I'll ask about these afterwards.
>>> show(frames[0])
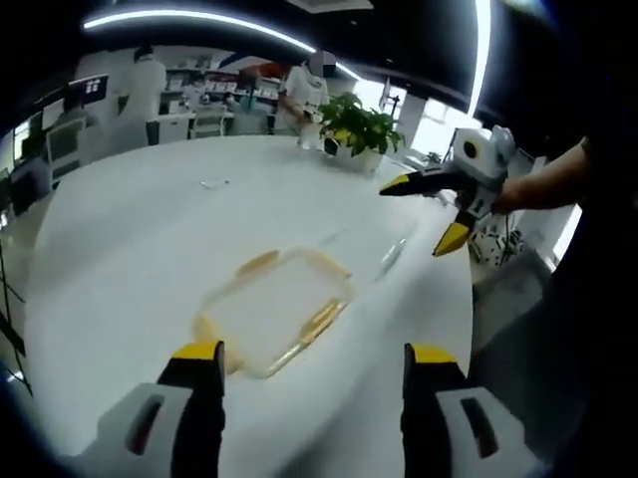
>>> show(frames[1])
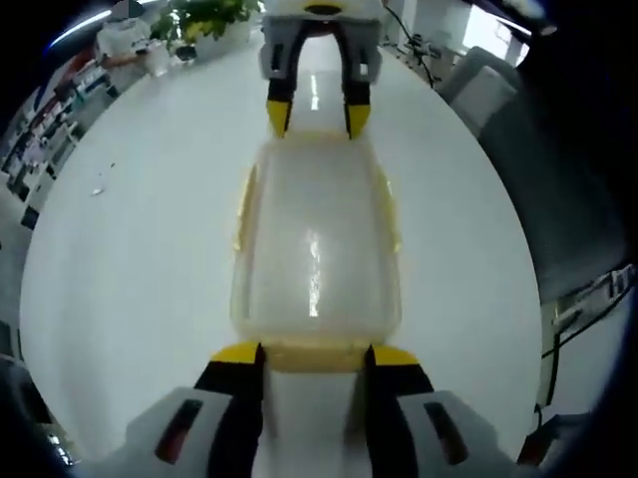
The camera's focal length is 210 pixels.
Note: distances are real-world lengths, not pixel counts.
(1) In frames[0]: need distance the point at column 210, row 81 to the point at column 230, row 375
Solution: roughly 5585 mm
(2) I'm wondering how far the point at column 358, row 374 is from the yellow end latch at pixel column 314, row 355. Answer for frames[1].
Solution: The distance is about 32 mm.
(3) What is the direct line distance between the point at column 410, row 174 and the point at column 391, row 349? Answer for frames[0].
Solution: Estimated: 231 mm.
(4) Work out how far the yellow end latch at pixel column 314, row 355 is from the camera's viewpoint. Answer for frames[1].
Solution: It's roughly 112 mm from the lens.
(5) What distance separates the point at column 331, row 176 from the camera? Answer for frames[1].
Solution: Somewhere near 177 mm.
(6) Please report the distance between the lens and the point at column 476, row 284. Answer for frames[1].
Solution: It's roughly 138 mm from the lens.
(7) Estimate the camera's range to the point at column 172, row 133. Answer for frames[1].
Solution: Maybe 221 mm.
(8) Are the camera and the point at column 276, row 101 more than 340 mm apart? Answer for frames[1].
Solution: No.
